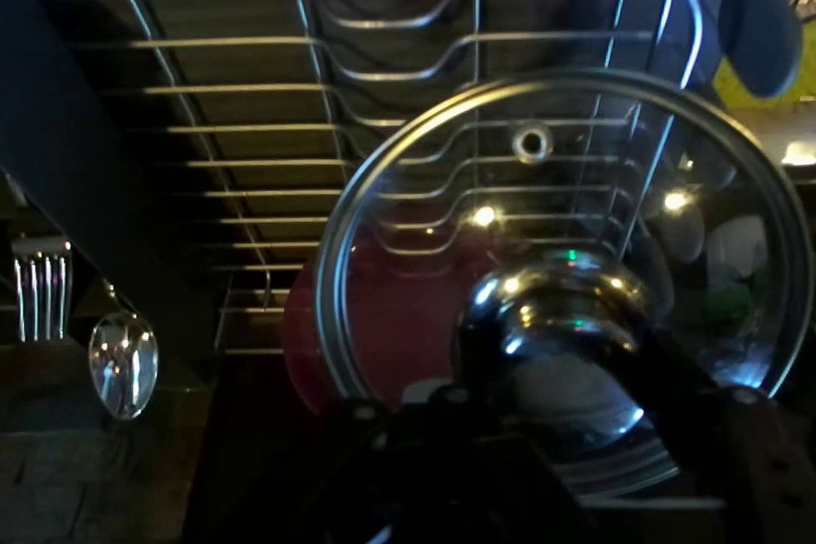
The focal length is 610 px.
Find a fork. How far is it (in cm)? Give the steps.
Pixel: (41, 285)
Edges: (41, 237), (46, 341)
Size in the image = √((46 - 41)² + (341 - 237)²) = 104 px
Actual size ≈ 5.4 cm
Depth = focal length · actual size / size in the image = 610 · 5.4 / 104 = 31.7 cm
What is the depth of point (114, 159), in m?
0.363
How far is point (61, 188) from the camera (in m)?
0.307
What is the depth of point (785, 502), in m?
0.087
